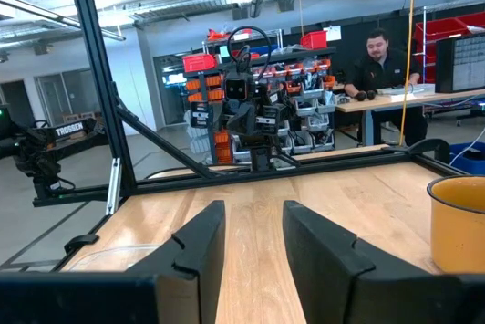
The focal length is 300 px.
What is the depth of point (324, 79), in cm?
242.6
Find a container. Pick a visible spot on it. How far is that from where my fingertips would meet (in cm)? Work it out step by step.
Where the fingertips would meet: pixel (252, 212), depth ≈ 10.9 cm
Container: pixel (314, 40), depth ≈ 242.0 cm
Ahead = object depth - fingertip depth = 242.0 - 10.9 = 231.1 cm
Right of the fingertips ≈ 73.7 cm
Down from the fingertips ≈ -101.6 cm
Total distance = √(ahead² + right² + down²) = √(231.1² + 73.7² + (-101.6)²) = 263.0 cm
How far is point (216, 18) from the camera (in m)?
5.086
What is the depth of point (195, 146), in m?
3.297
